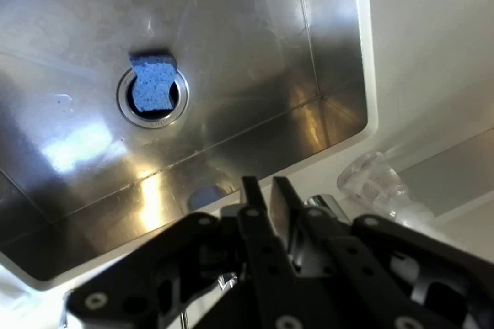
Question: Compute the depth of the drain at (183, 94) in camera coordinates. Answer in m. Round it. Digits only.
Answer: 0.57

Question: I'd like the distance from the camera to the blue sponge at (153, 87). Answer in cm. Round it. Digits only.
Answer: 55

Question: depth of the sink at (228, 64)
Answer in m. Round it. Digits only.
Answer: 0.56

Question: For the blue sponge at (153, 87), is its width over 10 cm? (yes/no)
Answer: No

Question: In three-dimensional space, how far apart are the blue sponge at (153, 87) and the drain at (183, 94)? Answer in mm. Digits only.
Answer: 54

